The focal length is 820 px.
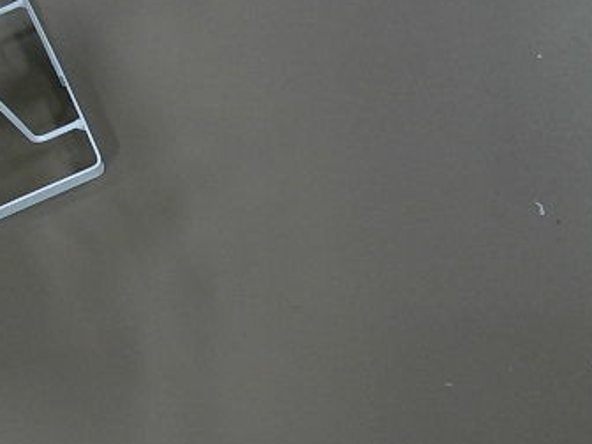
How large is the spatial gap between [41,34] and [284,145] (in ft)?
0.467

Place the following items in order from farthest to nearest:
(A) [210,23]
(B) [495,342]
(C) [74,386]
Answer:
(A) [210,23]
(B) [495,342]
(C) [74,386]

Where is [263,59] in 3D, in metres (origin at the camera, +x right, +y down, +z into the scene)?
(-0.018, -0.090, 0.452)

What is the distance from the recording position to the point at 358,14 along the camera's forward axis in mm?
464

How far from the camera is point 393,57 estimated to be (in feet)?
1.508

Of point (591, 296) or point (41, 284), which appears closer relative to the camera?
point (41, 284)

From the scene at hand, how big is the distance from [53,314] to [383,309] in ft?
0.550

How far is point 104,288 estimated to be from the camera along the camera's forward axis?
41.3 centimetres

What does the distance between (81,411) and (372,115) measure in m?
0.217

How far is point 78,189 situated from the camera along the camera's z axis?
424 mm

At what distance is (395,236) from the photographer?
1.426 ft

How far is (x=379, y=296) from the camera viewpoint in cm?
42.6

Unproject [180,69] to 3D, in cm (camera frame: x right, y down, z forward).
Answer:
(-6.3, -8.4, 44.6)

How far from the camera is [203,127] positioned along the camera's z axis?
1.441ft

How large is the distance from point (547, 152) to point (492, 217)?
1.92 inches

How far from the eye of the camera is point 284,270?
42.4 centimetres

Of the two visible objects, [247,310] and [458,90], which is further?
[458,90]

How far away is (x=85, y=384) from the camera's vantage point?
0.401 meters

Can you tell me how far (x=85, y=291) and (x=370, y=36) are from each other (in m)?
0.210

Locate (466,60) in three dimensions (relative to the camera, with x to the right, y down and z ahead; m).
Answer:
(0.093, -0.089, 0.463)

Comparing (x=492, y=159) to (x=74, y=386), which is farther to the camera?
(x=492, y=159)

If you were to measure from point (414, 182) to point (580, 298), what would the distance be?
0.102 m

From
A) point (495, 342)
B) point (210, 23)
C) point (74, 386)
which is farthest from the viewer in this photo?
point (210, 23)
